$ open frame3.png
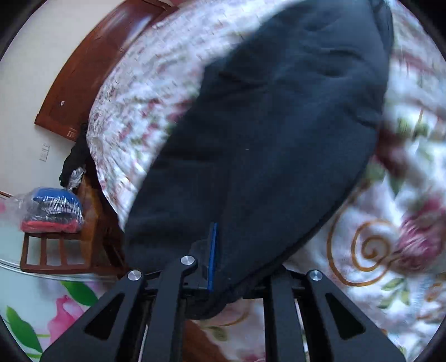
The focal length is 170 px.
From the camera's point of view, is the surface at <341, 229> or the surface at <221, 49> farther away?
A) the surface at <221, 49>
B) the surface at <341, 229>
A
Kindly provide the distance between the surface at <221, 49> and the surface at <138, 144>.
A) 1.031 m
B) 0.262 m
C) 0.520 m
B
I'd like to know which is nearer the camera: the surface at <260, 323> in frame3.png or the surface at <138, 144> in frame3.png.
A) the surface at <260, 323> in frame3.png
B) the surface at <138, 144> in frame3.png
A
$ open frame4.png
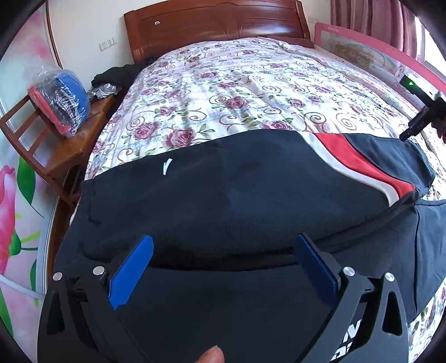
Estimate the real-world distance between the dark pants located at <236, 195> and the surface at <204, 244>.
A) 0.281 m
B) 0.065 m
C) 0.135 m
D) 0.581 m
B
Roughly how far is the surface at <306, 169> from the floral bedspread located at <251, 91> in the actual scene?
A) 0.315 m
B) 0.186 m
A
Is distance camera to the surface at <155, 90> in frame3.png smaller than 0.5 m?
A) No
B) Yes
B
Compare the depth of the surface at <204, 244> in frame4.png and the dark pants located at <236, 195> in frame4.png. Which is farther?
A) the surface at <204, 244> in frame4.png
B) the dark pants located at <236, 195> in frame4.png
B
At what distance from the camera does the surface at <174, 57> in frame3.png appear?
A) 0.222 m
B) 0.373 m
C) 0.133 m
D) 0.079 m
B
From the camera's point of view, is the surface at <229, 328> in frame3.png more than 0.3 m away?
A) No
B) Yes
A
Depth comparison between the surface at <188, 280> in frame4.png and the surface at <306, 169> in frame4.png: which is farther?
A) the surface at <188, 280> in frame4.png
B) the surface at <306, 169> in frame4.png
B
